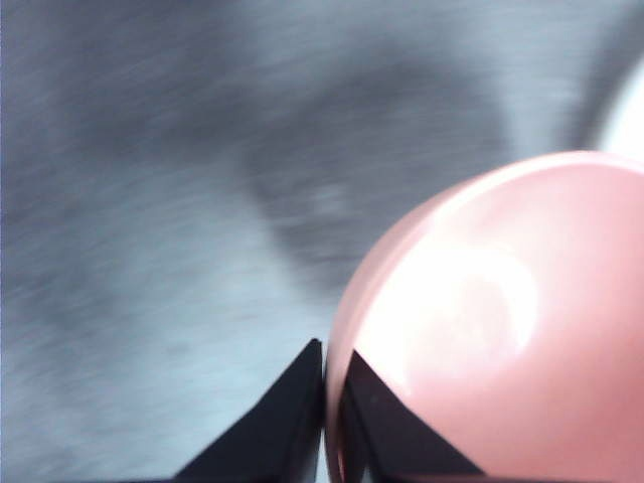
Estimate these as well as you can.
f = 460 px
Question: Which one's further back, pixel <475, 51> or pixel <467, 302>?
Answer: Pixel <475, 51>.

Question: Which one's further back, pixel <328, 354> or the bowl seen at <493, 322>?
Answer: The bowl seen at <493, 322>.

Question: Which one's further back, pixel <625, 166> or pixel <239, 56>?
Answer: Pixel <239, 56>.

